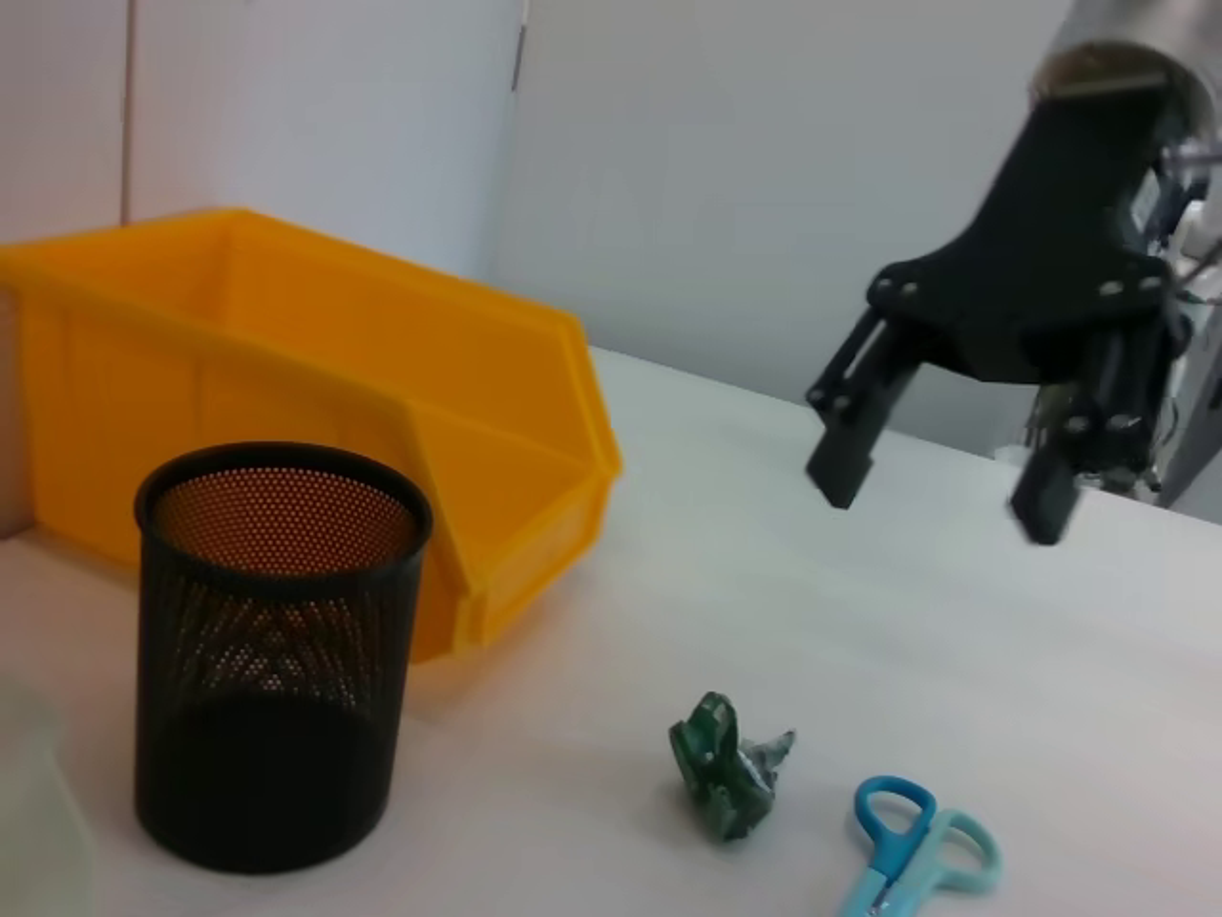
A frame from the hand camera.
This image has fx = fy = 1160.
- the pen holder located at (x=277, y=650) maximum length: 5.1in
